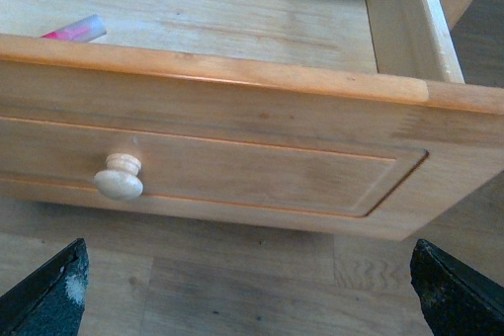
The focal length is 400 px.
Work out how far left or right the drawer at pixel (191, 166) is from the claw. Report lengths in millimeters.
I need to move sideways to line up with the drawer at pixel (191, 166), and the move is 19 mm to the left.
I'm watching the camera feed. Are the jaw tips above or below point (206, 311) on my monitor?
In the photo, the jaw tips are above point (206, 311).
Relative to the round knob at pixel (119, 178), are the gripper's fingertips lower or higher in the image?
In the image, the gripper's fingertips appear lower than the round knob at pixel (119, 178).
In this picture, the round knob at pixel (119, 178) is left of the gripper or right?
Aligning the TCP with the round knob at pixel (119, 178) requires a shift to the left.
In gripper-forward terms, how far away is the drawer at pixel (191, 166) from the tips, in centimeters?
Looking down the gripper's axis, the fingertips are behind the drawer at pixel (191, 166) by 9.9 cm.
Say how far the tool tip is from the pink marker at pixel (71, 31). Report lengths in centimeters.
The Euclidean distance from the gripper fingertips to the pink marker at pixel (71, 31) is 24.7 cm.
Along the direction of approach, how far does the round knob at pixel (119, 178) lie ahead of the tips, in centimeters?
Counting only the direction the gripper points, the round knob at pixel (119, 178) is ahead of the jaw tips by 8.7 cm.
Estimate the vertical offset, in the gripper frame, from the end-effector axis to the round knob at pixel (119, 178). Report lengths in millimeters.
The up/down move of the end effector in its own frame that lines it up with the round knob at pixel (119, 178) is 34 mm down.
